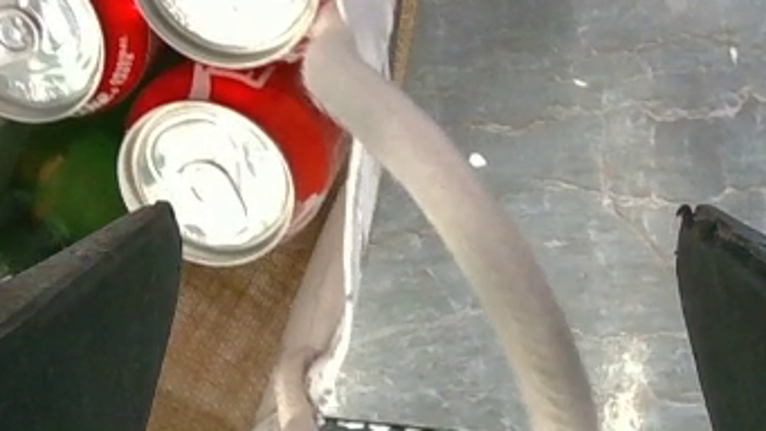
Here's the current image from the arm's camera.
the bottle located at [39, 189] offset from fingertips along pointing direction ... 0.08 meters
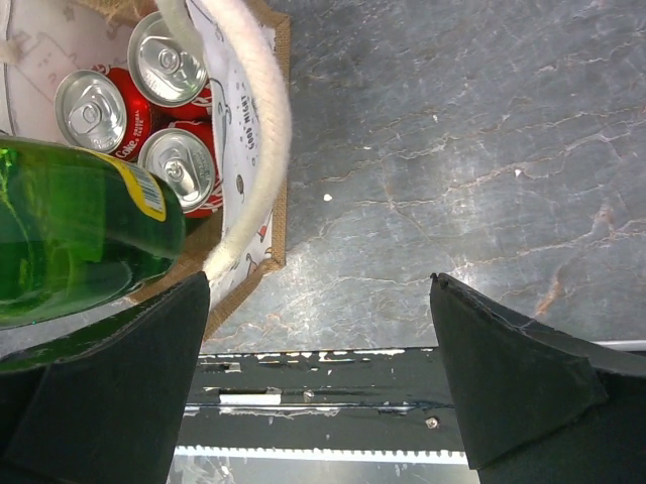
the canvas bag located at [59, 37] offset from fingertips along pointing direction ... 0.19 meters
